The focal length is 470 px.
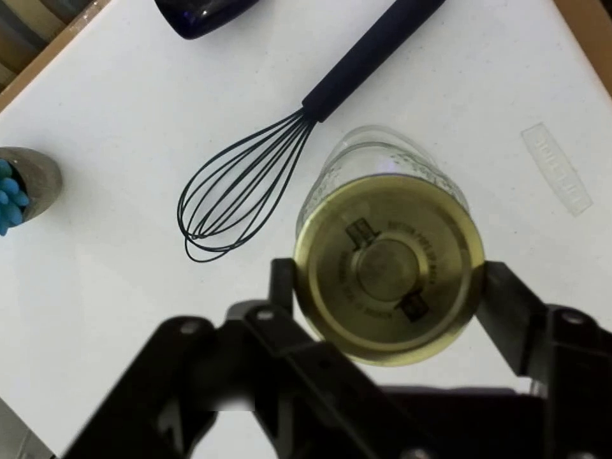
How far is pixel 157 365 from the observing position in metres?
0.10

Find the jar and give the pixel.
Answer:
[385,156]

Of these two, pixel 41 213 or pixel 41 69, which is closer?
pixel 41 69

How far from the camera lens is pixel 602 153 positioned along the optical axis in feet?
1.11

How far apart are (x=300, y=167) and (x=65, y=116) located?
0.20 m

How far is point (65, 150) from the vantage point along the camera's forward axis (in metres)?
0.40

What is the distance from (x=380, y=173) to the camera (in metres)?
0.16

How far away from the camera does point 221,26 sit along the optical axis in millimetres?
327

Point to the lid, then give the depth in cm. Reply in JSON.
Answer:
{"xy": [388, 270], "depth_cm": 15.5}

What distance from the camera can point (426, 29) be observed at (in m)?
0.33

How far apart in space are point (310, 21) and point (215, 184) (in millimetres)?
146

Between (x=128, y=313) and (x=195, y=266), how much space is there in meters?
0.09

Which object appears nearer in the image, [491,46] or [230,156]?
[491,46]

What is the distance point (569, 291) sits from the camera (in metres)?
0.37

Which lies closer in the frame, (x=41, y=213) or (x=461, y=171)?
(x=461, y=171)

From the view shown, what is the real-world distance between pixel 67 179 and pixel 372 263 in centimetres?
34.3

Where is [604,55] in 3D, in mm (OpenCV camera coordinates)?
(226, -131, 355)

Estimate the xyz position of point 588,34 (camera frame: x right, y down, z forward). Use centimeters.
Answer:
(21.1, -14.6, 35.2)

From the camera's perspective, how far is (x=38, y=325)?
0.45 m
